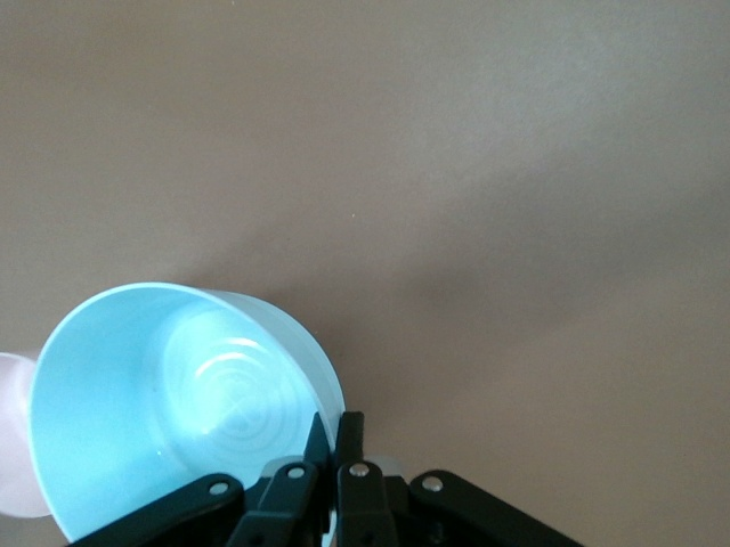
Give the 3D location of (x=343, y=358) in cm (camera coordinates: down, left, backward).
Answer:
(6.9, 2.0, -36.9)

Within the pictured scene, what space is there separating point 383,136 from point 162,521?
11.63 inches

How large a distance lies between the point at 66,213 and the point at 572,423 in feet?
1.50

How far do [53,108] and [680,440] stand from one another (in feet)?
1.90

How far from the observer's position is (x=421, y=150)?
1.103 feet

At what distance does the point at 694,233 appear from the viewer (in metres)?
0.32

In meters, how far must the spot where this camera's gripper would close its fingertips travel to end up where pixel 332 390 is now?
0.02

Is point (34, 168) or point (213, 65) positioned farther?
point (34, 168)

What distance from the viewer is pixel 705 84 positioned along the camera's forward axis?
0.30m

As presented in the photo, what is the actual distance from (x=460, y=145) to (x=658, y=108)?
14.1 centimetres

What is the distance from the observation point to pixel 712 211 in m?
0.32

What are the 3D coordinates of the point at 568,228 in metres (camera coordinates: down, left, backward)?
(-0.035, -0.152, -0.333)

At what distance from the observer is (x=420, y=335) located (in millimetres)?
360

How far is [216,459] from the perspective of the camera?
202 mm

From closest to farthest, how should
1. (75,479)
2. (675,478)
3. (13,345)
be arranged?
(75,479), (675,478), (13,345)

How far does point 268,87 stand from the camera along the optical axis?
342 millimetres

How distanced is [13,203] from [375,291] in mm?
323

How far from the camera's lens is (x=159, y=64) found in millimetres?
348

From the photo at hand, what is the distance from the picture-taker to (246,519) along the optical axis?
3.64 inches

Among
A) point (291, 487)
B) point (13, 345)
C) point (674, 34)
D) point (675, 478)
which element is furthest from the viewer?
point (13, 345)

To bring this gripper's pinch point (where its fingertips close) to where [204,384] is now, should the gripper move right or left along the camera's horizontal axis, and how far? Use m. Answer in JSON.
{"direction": "left", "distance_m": 0.063}

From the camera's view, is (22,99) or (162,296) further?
(22,99)

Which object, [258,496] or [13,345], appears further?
[13,345]

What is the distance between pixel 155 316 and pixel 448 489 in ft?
0.46

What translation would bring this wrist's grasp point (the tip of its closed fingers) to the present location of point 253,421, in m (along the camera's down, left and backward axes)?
(0.006, 0.041, -0.036)

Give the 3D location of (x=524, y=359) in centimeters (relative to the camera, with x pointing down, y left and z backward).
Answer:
(6.8, -12.5, -35.2)

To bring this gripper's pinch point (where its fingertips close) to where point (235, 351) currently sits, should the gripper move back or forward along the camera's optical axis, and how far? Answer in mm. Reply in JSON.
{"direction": "forward", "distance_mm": 33}
